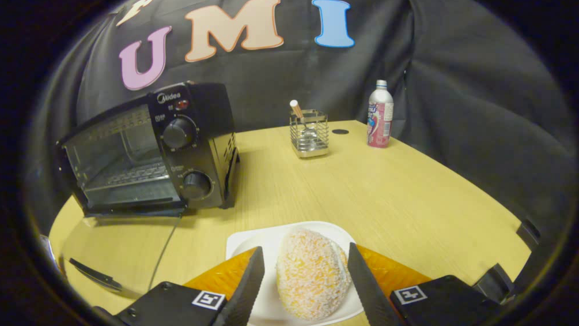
(1) Tell me the distance from the camera to the bench @ column 394, row 202.
Solution: 0.250 m.
(2) Could you estimate how far the food @ column 312, row 275 is from the camera?
Solution: 0.117 m.
(3) In this picture, how far from the camera is the bottle @ column 379, row 115?
Solution: 0.388 m.
